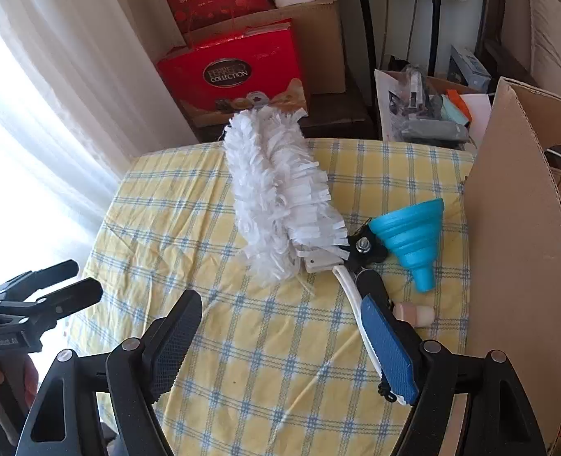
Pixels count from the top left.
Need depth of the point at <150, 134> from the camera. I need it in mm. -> I'd estimate 469 mm.
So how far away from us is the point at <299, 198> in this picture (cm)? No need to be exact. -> About 19 cm.
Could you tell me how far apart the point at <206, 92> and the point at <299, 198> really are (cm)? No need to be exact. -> Best guess: 49 cm.
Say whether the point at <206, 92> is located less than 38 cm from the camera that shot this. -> no
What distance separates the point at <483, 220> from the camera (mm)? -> 162 mm from the camera.
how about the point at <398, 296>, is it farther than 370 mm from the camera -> no
